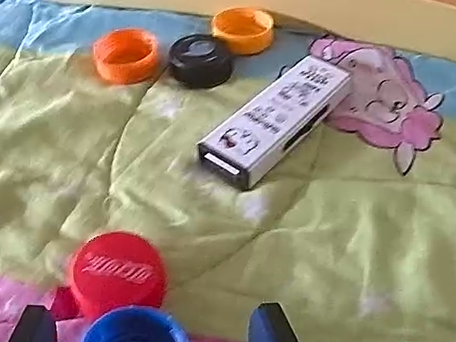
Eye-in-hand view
If you stretched a string from the black cap near [199, 56] straight to the orange cap near [128, 56], how long would it be? [millimeters] -> About 39 mm.
Let's figure out how wide the black cap near [199, 56] is. [millimeters] -> I'd say 29 mm.
